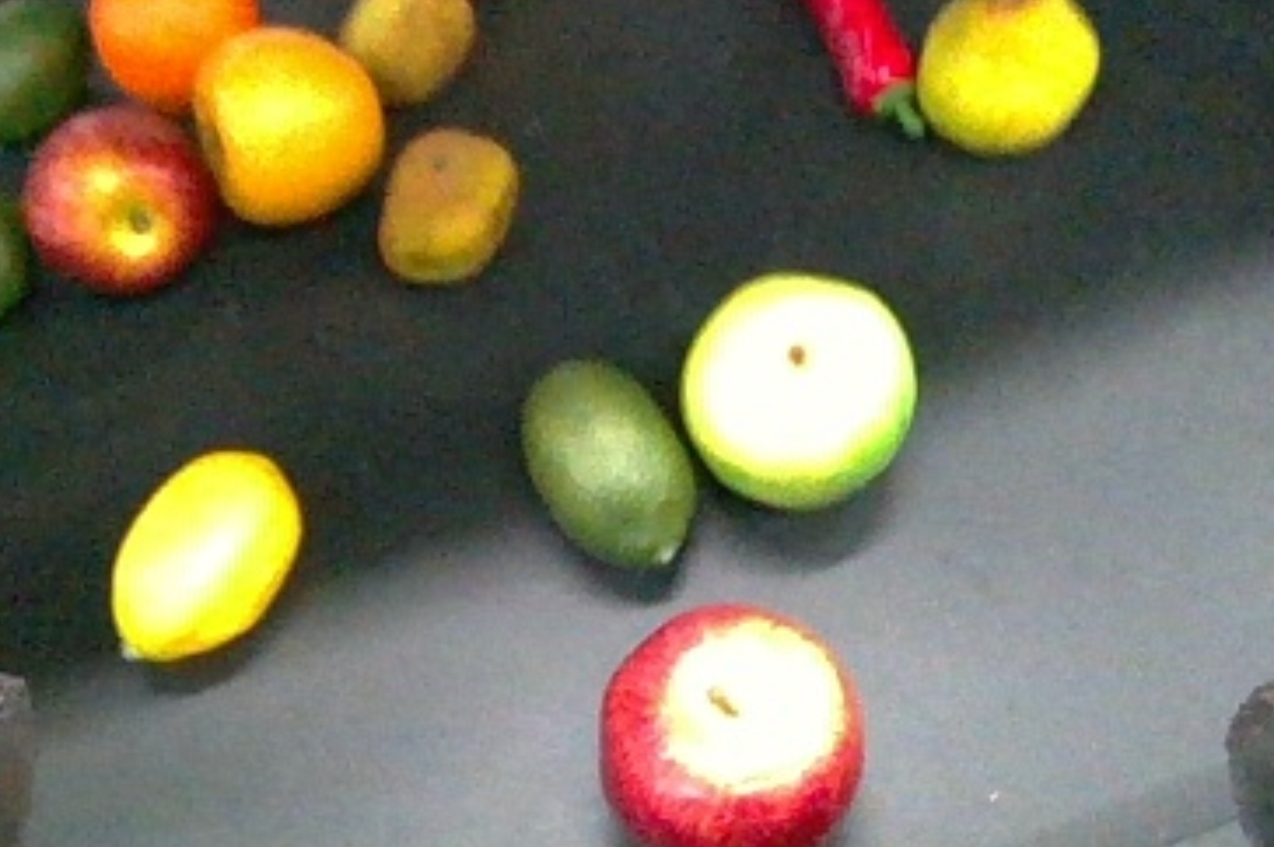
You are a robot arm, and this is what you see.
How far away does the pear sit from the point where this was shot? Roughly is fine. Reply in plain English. Around 58 cm.
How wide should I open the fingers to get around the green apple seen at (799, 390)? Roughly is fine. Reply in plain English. It's about 8 cm across.
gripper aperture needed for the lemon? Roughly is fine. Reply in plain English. Close to 8 cm.
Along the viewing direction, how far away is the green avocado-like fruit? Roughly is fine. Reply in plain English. Approximately 50 cm.
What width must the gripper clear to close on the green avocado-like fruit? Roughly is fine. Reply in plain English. I'd put it at 6 cm.
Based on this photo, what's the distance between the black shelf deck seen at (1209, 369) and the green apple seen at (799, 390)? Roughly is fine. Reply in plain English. My estimate is 17 cm.
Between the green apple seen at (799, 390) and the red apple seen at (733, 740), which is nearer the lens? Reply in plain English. The red apple is closest.
